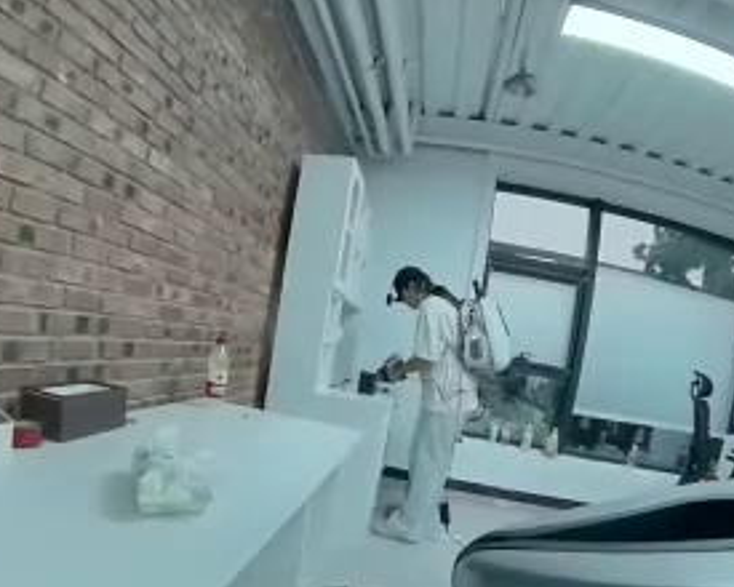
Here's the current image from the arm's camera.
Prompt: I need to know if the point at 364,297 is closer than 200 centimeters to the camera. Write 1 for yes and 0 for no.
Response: 0

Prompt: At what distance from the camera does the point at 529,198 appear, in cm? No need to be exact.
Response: Approximately 332 centimeters.

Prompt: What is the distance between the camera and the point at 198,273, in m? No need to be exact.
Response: 1.31 meters or so.

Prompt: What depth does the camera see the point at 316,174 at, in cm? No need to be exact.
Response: Roughly 194 centimeters from the viewpoint.

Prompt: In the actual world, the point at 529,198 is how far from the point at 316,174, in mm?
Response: 2105 millimeters or so.

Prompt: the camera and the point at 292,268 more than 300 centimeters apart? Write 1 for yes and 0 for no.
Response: 0

